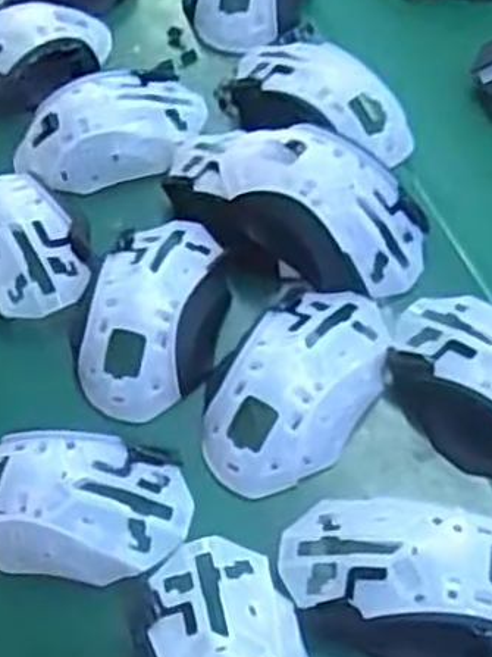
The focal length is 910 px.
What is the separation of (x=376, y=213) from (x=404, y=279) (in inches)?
1.47

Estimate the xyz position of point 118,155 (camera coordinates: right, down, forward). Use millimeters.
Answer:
(-75, -100, 543)

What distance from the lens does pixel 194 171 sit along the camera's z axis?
20.67 inches

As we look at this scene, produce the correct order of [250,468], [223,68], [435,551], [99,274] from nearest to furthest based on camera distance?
[435,551], [250,468], [99,274], [223,68]

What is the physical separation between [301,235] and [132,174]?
0.416 feet

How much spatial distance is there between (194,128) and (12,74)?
12.2cm

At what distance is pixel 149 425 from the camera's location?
1.492ft

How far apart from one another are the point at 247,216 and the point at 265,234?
0.043 ft

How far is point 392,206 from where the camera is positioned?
492 millimetres

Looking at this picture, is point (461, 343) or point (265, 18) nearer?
point (461, 343)

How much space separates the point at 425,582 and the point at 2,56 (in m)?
0.410

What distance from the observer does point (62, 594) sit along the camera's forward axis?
16.03 inches

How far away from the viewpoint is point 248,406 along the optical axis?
1.397 ft

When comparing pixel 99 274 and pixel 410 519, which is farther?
pixel 99 274

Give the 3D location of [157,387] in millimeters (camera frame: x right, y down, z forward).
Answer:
(-44, 29, 451)

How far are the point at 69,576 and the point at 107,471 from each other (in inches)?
2.03

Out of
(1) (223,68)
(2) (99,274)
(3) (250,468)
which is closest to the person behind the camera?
(3) (250,468)

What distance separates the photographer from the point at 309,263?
0.480 metres

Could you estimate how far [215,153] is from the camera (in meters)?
0.523

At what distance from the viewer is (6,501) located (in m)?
0.399

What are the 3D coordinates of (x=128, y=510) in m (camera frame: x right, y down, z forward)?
(-0.052, 0.081, 0.398)

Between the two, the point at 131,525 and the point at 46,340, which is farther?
the point at 46,340

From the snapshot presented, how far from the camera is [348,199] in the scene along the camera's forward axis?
1.566ft
